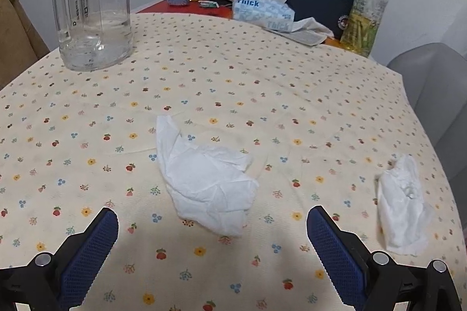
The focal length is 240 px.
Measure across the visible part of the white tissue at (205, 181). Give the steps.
Real span ≈ 8.2 cm
Edge pixels: (157, 158), (251, 204)
Span in the image = √((251 − 157)² + (204 − 158)²) = 105 px
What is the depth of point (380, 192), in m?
0.19
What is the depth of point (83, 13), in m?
0.25
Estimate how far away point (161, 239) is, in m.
0.15
